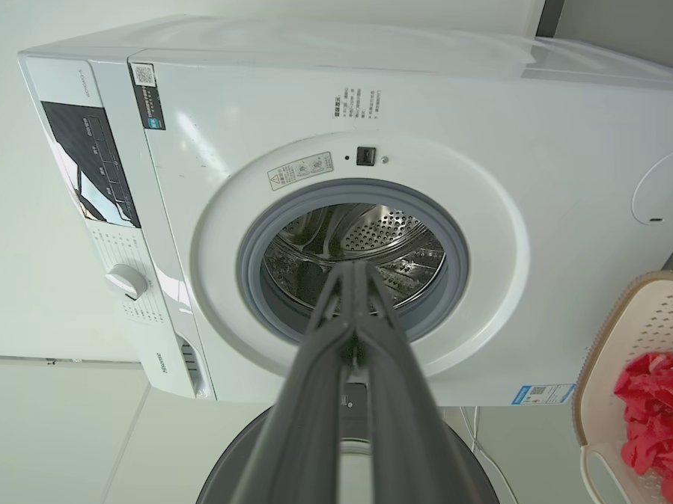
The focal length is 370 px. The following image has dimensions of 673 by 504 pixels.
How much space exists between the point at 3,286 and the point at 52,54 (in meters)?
1.242

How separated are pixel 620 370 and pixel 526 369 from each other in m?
0.169

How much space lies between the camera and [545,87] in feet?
1.213

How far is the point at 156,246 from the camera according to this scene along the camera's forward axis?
0.499m

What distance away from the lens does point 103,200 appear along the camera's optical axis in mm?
461

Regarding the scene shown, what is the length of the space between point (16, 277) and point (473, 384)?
1.415 m

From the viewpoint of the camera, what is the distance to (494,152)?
411 mm

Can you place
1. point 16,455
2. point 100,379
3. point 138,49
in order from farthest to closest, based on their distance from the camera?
point 100,379 → point 16,455 → point 138,49

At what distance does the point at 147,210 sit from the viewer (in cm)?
46.4

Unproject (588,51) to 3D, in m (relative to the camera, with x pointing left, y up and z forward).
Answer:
(-0.423, 0.339, 0.604)

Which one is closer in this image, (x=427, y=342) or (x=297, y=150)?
(x=297, y=150)

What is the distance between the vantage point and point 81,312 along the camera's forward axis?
1345 mm

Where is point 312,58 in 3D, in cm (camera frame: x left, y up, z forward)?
(2.6, 19.9, 38.1)

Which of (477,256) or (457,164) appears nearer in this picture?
(457,164)

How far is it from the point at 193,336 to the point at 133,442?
0.922 metres

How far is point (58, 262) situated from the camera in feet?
3.964

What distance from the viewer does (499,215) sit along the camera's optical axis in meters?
0.477

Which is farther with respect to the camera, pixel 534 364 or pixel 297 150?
pixel 534 364

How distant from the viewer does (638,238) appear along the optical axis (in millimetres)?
483

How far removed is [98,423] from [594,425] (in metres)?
1.474

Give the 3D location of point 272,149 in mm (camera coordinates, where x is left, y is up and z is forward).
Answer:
(72, 113, 410)

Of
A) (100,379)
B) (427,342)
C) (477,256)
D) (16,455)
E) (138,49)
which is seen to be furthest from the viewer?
(100,379)

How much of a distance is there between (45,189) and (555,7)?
1393 millimetres
